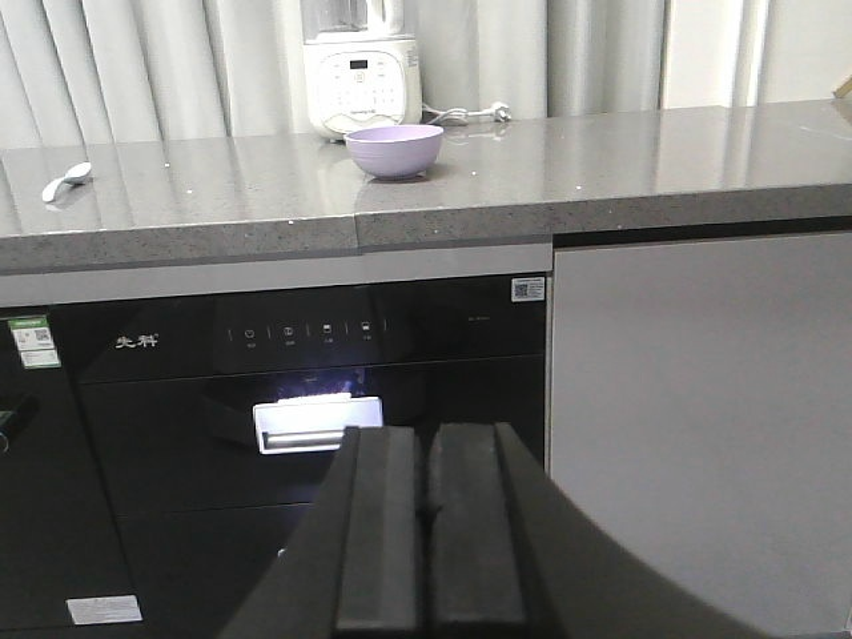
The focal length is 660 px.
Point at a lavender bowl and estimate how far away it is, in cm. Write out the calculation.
Pixel: (401, 152)
Endpoints: (350, 155), (437, 149)
Apparent size = √((437 - 350)² + (155 - 149)²) = 87 px
Physical size ≈ 11.5 cm
Depth = focal length × physical size / apparent size = 660 × 11.5 / 87 = 87.2 cm
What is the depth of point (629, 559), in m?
0.077
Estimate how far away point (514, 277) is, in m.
0.791
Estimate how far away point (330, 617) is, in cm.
6.9
